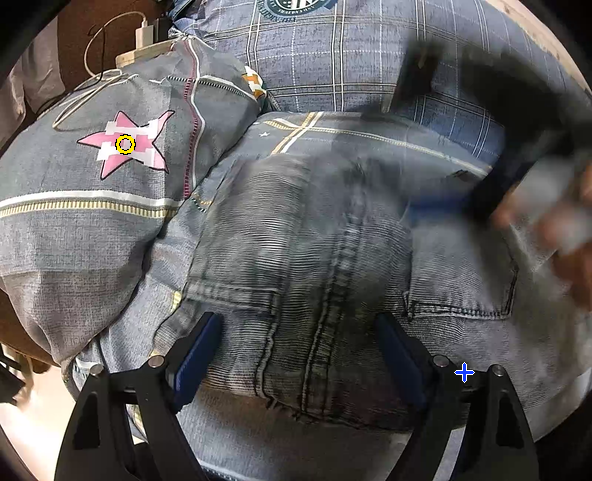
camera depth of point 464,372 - 0.056 m
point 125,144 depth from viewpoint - 0.143 m
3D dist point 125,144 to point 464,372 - 0.267 m
